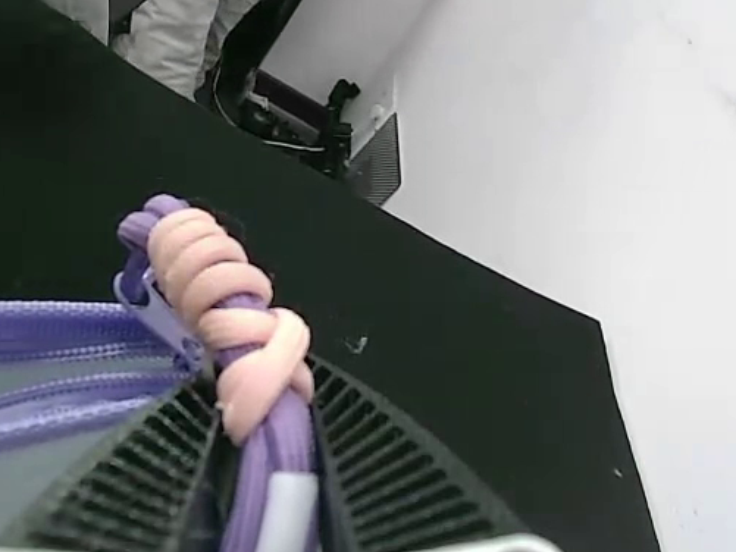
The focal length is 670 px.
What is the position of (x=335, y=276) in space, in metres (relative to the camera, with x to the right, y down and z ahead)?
(-0.026, 0.001, 0.526)

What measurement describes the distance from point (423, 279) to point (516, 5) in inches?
35.79

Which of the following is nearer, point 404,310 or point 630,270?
point 404,310

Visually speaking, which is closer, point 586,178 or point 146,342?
point 146,342

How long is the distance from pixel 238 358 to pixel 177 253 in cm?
2.5

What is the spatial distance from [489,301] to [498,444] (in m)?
0.144

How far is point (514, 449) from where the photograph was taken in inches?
21.22

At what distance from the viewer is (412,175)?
140.9cm

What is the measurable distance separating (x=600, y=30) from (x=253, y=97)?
1.028 m

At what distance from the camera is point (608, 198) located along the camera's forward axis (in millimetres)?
900

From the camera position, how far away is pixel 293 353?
0.115m

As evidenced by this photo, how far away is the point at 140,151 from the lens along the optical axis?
18.83 inches

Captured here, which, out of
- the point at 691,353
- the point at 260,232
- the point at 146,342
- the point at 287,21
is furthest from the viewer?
the point at 287,21

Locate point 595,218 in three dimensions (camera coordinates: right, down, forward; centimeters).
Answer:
(29.9, -7.7, 90.4)

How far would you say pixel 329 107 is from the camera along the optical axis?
190.1 centimetres

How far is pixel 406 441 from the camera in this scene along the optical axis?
0.103 meters

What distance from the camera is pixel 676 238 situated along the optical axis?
78.6 centimetres

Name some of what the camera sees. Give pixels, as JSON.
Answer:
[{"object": "pink cord", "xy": [224, 282]}]
